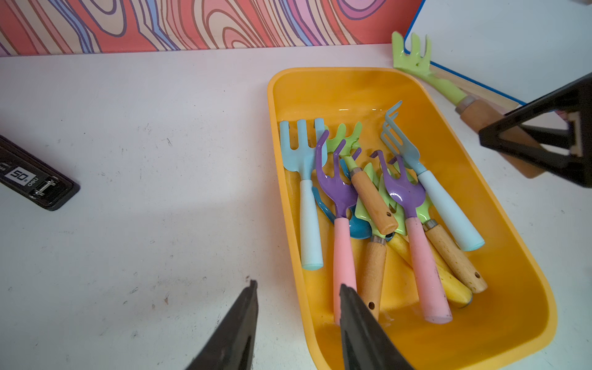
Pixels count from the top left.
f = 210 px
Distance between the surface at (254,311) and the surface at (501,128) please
0.247 m.
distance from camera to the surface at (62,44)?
0.367 m.
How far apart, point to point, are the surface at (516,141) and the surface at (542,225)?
0.254 m.
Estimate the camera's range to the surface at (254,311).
0.090 m.
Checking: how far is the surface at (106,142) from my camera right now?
0.289 m.
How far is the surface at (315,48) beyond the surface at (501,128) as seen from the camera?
0.274 m.
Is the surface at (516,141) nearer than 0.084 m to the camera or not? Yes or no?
No.
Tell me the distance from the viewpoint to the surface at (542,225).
0.320 m.
